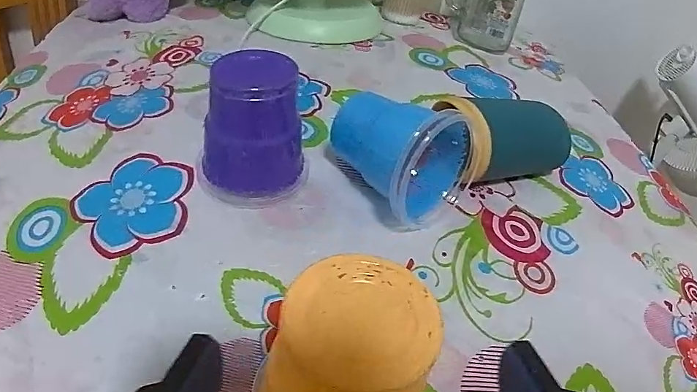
Confirm or deny: the purple cup at (251, 158) is wider than 9 cm. Yes or no?

no

How far off is the orange cup at (361, 330) from whoever took this picture, in centimetres? Tell me briefly.

Close to 13.7 cm.

depth of the purple cup at (251, 158)
Measure in centimetres. Tell me briefly.

It's roughly 26.0 cm from the lens.

